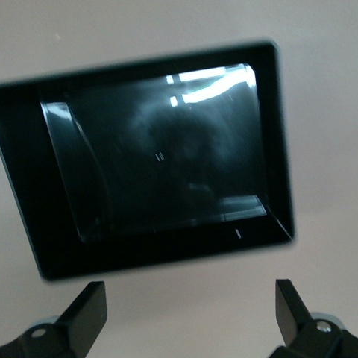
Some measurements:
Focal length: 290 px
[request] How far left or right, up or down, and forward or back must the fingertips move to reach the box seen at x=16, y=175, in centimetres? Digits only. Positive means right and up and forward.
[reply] -22.5, 4.3, 19.5
